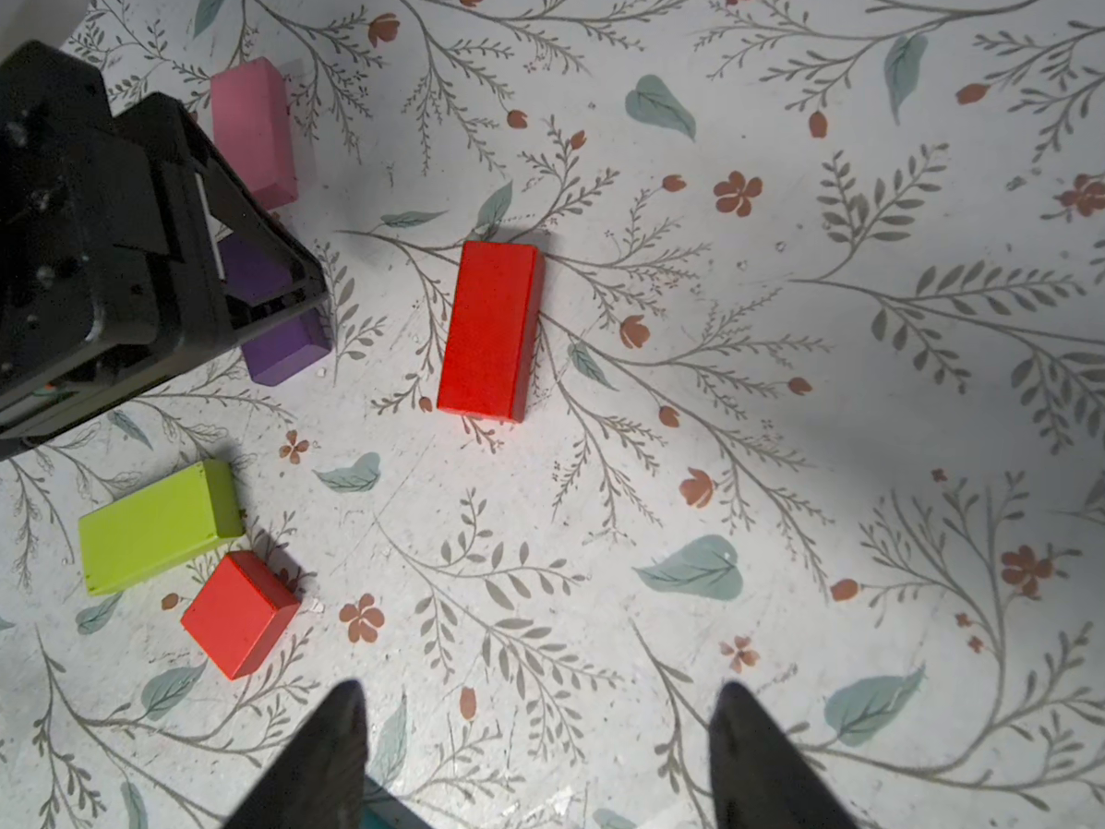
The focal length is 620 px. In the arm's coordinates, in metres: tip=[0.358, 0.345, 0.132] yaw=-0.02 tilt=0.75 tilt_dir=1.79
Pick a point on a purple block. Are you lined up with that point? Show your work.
Purple block: pixel (304, 348)
Where the gripper would land, going straight down: (624, 622)
Gap right in the image ≈ -0.120 m
Gap up in the image ≈ 0.092 m
Image right, in the arm's axes = (cos(yaw), sin(yaw)) = (cos(-0.02), sin(-0.02)) = (1.000, -0.020)
Image up, in the arm's axes = (-sin(yaw), cos(yaw)) = (0.020, 1.000)
Move = gap right × image right + gap up × image up = -0.120 × (1.000, -0.020) + 0.092 × (0.020, 1.000) = (-0.118, 0.094) m
New position = tip + move = (0.358, 0.345) + (-0.118, 0.094) = (0.240, 0.439) m
Length of the move = √((-0.118)² + 0.094²) = 0.151 m
Lined up (within 0.02 m)? 0.151 ≥ 0.02, so no
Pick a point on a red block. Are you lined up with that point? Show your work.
Red block: pixel (488, 356)
Where the gripper would land, going straight down: (624, 622)
Gap right in the image ≈ -0.045 m
Gap up in the image ≈ 0.084 m
Image right, in the arm's axes = (cos(yaw), sin(yaw)) = (cos(-0.02), sin(-0.02)) = (1.000, -0.020)
Image up, in the arm's axes = (-sin(yaw), cos(yaw)) = (0.020, 1.000)
Move = gap right × image right + gap up × image up = -0.045 × (1.000, -0.020) + 0.084 × (0.020, 1.000) = (-0.043, 0.085) m
New position = tip + move = (0.358, 0.345) + (-0.043, 0.085) = (0.315, 0.430) m
Length of the move = √((-0.043)² + 0.085²) = 0.095 m
Lined up (within 0.02 m)? 0.095 ≥ 0.02, so no
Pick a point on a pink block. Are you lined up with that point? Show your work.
Pink block: pixel (248, 94)
Where the gripper would land, going straight down: (624, 622)
Gap right in the image ≈ -0.155 m
Gap up in the image ≈ 0.198 m
Image right, in the arm's axes = (cos(yaw), sin(yaw)) = (cos(-0.02), sin(-0.02)) = (1.000, -0.020)
Image up, in the arm's axes = (-sin(yaw), cos(yaw)) = (0.020, 1.000)
Move = gap right × image right + gap up × image up = -0.155 × (1.000, -0.020) + 0.198 × (0.020, 1.000) = (-0.151, 0.201) m
New position = tip + move = (0.358, 0.345) + (-0.151, 0.201) = (0.207, 0.546) m
Length of the move = √((-0.151)² + 0.201²) = 0.251 m
Lined up (within 0.02 m)? 0.251 ≥ 0.02, so no
